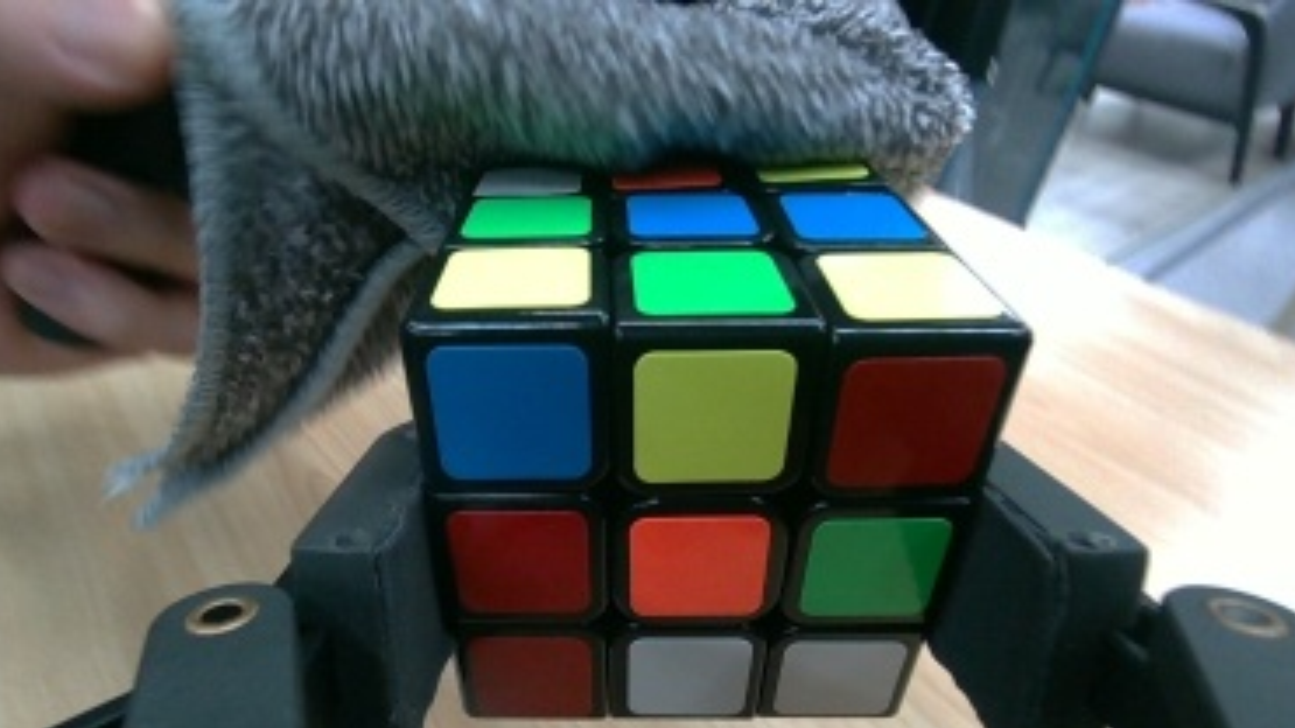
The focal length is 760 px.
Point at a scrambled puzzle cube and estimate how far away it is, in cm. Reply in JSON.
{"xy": [712, 460], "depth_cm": 7.4}
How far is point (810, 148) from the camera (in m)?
0.097
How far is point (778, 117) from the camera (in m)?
0.096
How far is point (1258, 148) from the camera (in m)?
2.778
